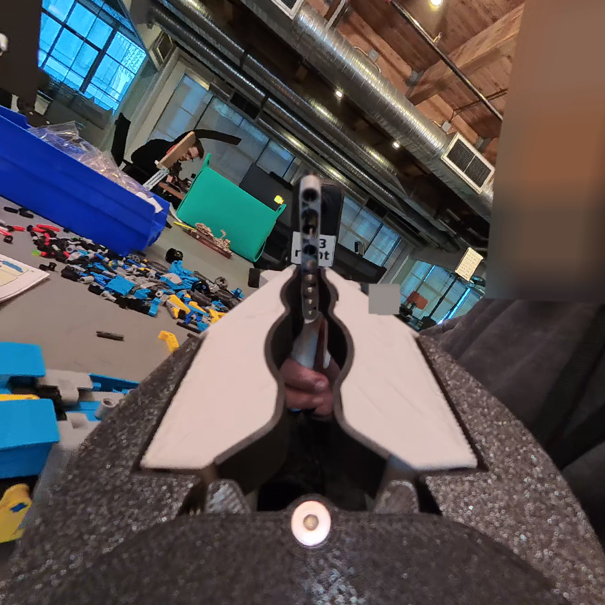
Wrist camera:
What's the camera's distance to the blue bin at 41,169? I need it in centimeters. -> Around 51 centimeters
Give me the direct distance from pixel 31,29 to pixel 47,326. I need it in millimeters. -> Around 448 millimeters
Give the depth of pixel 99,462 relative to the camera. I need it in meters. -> Around 0.07 meters
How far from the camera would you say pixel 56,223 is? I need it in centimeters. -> Around 54 centimeters
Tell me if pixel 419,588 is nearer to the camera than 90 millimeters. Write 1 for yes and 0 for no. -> 1
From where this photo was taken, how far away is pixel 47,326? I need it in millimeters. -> Around 293 millimeters
